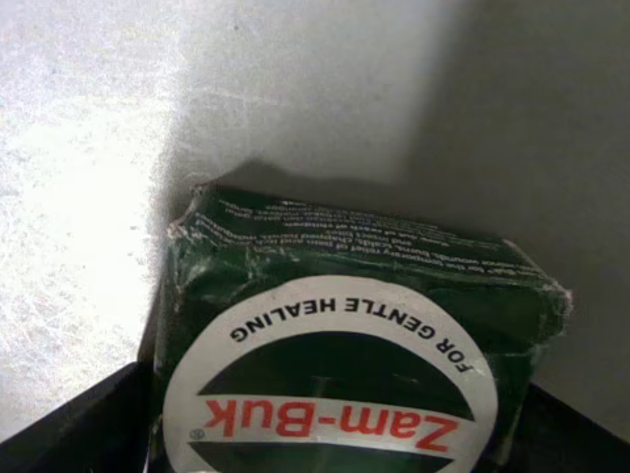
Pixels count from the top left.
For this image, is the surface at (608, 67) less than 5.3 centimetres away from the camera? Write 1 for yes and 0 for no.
0
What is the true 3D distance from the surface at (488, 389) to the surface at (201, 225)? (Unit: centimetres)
approximately 5.3 centimetres
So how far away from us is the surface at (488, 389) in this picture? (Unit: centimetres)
approximately 6.9 centimetres
